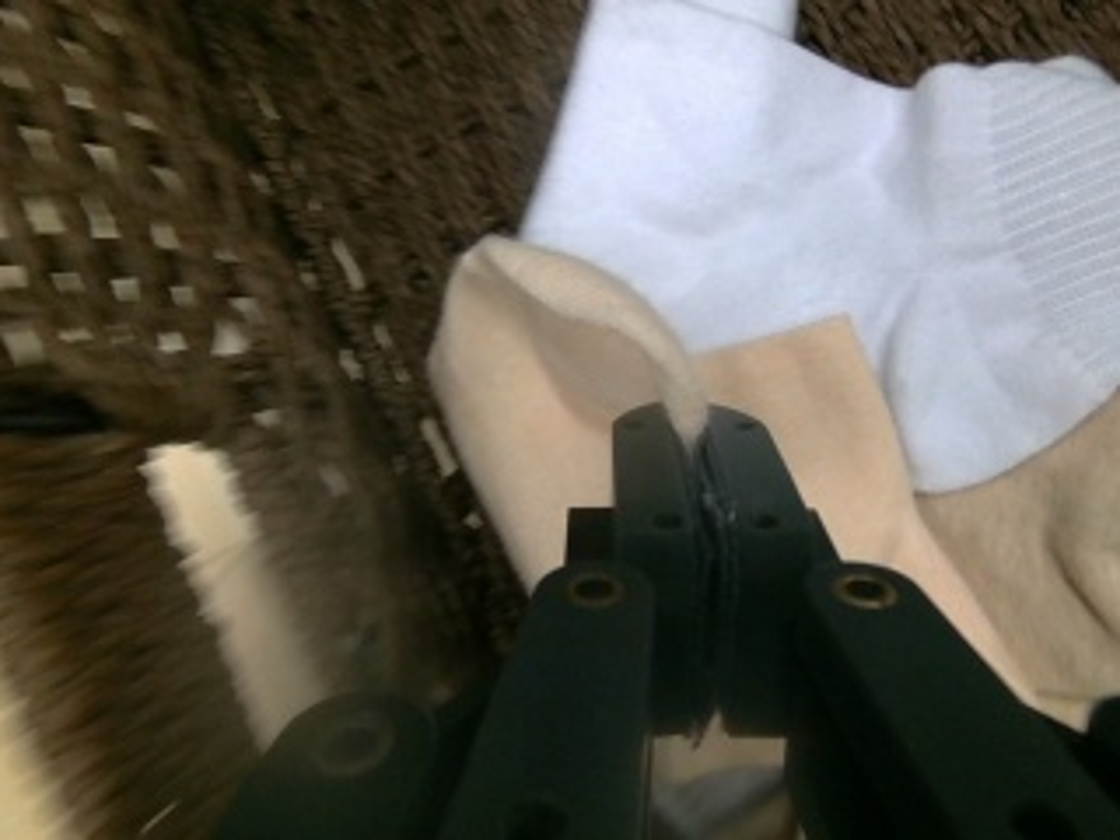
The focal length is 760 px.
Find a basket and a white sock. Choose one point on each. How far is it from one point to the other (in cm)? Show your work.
Basket: at (190, 183), depth ≈ 14.7 cm
White sock: at (1062, 239), depth ≈ 14.6 cm
Gap across the image ≈ 16.9 cm
Depth gap = 14.7 - 14.6 = 0.1 cm
Total distance = sqrt(gap across the image^2 + depth gap^2) = sqrt(16.9^2 + 0.1^2) = 16.9 cm
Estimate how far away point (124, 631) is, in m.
0.092
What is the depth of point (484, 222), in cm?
18.8
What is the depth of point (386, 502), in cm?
15.2
